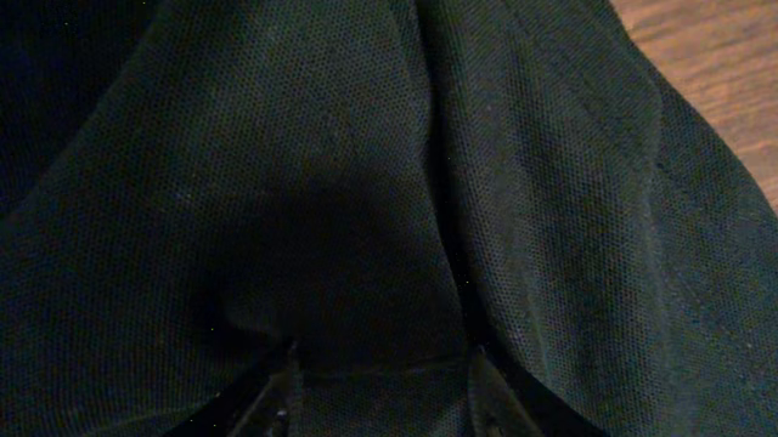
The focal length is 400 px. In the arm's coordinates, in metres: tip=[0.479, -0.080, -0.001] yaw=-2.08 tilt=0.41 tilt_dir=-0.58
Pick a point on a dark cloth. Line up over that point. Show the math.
Dark cloth: at (300, 168)
Where the gripper would land: (384, 352)
Gap right in the image: about -0.019 m
Gap up in the image: about 0.047 m
Image right, in the arm's axes = (cos(yaw), sin(yaw)) = (cos(-2.08), sin(-2.08)) = (-0.487, -0.873)
Image up, in the arm's axes = (-sin(yaw), cos(yaw)) = (0.873, -0.487)
Move = gap right * image right + gap up * image up = -0.019 * (-0.487, -0.873) + 0.047 * (0.873, -0.487) = (0.050, -0.006) m
Goal = tip + move = (0.479, -0.080) + (0.050, -0.006) = (0.529, -0.086) m
Distance to move = sqrt(0.050^2 + (-0.006)^2) = 0.050 m
Lined up before moving (within 0.02 m)? 0.050 >= 0.02, so no
